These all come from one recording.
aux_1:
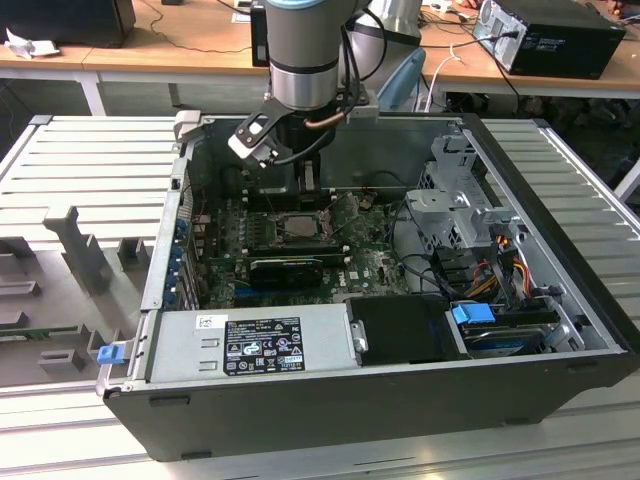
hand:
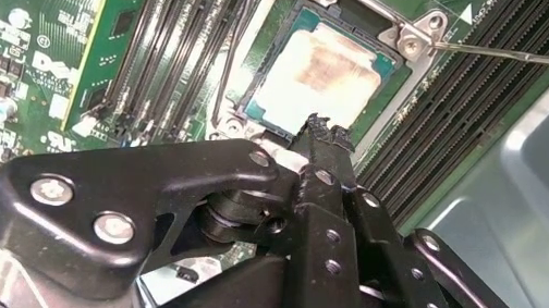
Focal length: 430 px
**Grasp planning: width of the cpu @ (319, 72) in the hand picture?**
Around 44 millimeters

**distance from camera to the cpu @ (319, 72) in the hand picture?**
Around 180 millimeters

